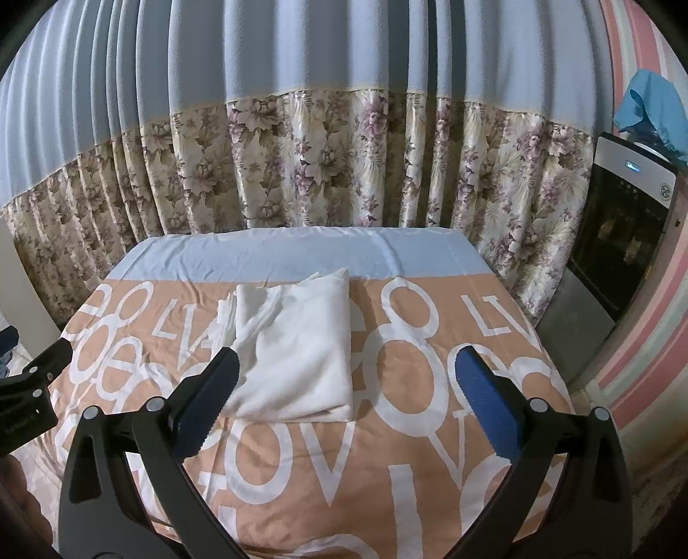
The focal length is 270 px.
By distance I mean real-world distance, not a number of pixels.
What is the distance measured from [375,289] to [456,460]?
1.127ft

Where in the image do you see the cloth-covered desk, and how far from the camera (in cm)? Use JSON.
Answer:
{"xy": [430, 430], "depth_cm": 27.8}

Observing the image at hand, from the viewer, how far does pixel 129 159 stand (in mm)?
682

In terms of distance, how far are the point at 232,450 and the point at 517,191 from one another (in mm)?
947

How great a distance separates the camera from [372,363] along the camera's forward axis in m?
0.37

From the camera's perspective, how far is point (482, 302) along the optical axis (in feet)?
1.56

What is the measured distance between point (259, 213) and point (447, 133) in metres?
0.70

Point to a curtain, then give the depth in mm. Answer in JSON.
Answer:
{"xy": [300, 128], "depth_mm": 688}

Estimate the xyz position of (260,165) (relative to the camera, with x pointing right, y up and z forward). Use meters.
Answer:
(-0.288, 0.377, 0.826)

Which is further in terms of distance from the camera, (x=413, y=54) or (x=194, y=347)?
(x=413, y=54)

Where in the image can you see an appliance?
(624, 231)

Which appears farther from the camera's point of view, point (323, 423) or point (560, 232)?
point (560, 232)

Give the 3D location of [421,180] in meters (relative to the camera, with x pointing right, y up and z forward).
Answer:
(0.247, 0.305, 0.793)

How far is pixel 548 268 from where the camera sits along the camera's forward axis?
0.76 m

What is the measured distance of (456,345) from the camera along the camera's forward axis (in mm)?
391

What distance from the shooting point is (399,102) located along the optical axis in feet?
2.27

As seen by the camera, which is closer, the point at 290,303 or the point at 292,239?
the point at 290,303

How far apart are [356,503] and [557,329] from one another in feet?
3.31

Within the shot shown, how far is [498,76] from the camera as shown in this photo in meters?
0.56

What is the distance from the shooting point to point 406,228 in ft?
2.37

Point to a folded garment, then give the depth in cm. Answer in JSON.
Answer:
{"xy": [296, 339], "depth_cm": 35.0}
